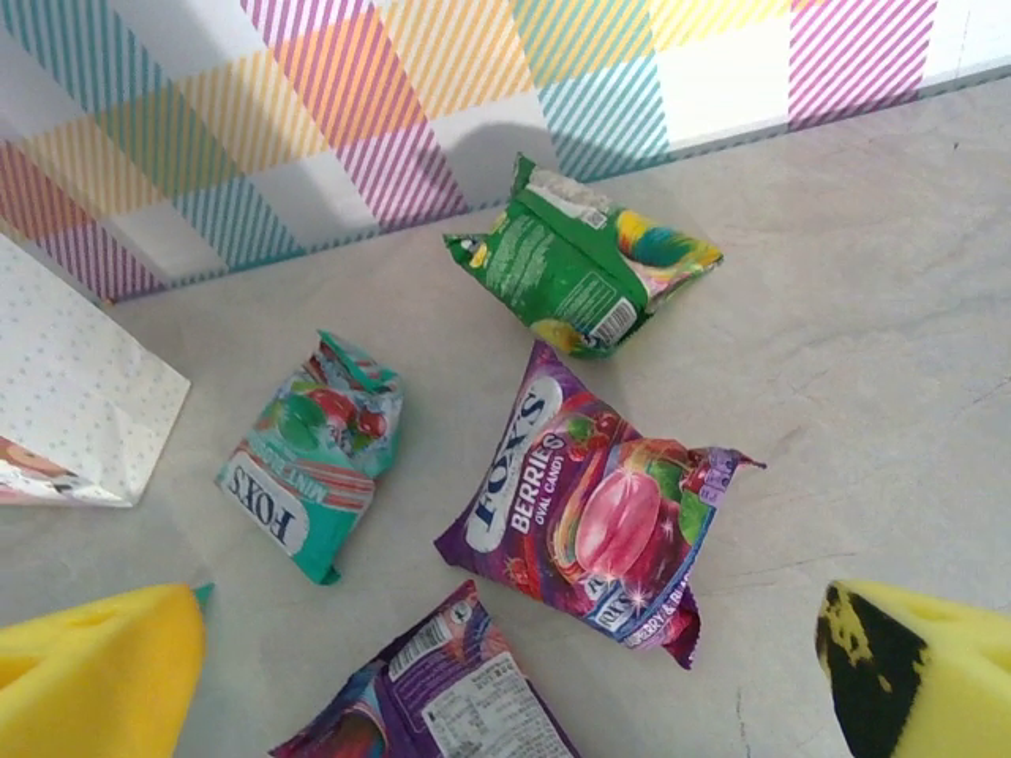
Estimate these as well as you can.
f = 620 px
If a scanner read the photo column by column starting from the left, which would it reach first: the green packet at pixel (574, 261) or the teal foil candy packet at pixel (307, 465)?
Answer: The teal foil candy packet
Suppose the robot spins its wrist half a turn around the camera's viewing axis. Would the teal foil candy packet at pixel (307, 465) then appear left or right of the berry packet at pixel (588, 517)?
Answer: Right
